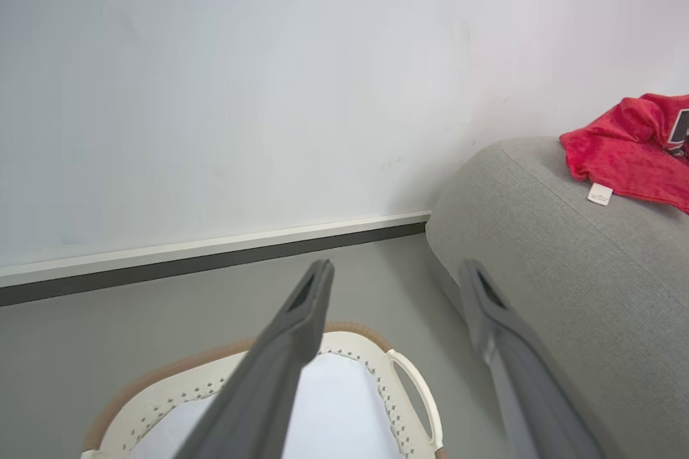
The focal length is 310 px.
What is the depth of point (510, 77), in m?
0.582
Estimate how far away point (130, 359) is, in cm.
41.8
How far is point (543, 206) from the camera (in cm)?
42.6
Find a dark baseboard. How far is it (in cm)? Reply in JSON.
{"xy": [237, 259], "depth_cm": 56.8}
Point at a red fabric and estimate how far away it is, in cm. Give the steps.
Location: (651, 152)
Opposite edges: (638, 98), (666, 203)
Apparent size = √((666 − 638)² + (203 − 98)²) = 109 px
True size ≈ 14.5 cm
Distance = focal length × true size ÷ apparent size = 310 × 14.5 ÷ 109 = 41.2 cm
